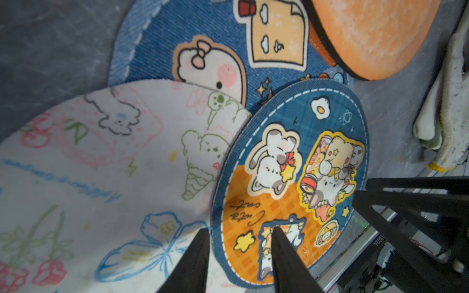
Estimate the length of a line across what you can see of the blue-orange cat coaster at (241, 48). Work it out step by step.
Physical size: about 13.5 cm
Opposite edges: (112, 56), (330, 56)
Apparent size = 330 - 112 = 218 px
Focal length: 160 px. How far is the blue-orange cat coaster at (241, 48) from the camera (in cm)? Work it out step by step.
Depth = focal length * physical size / apparent size = 160 * 13.5 / 218 = 9.9 cm
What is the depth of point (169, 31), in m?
0.077
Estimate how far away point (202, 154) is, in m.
0.099
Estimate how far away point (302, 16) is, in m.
0.105
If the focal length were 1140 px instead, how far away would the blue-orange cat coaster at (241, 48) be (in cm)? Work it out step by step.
Depth = focal length * physical size / apparent size = 1140 * 13.5 / 218 = 70.6 cm
